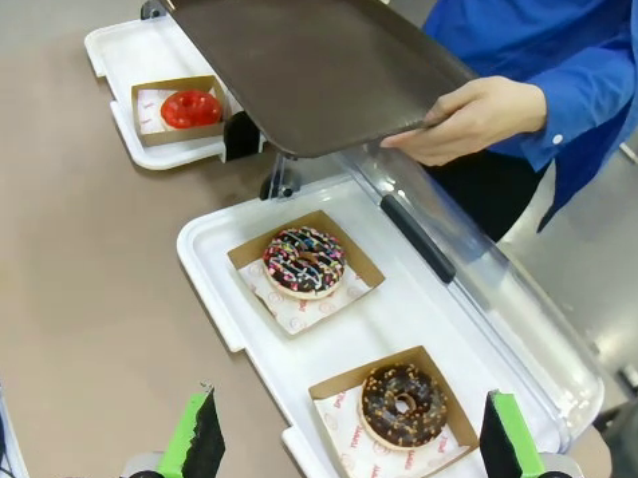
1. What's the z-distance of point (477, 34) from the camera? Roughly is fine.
The estimated depth of point (477, 34) from the camera is 27 inches.
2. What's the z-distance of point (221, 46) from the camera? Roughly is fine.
The estimated depth of point (221, 46) from the camera is 21 inches.
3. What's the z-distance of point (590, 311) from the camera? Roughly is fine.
The estimated depth of point (590, 311) from the camera is 73 inches.
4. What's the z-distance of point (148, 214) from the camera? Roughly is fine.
The estimated depth of point (148, 214) from the camera is 24 inches.
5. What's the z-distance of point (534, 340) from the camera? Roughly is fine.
The estimated depth of point (534, 340) from the camera is 15 inches.
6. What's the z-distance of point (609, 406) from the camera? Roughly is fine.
The estimated depth of point (609, 406) from the camera is 60 inches.
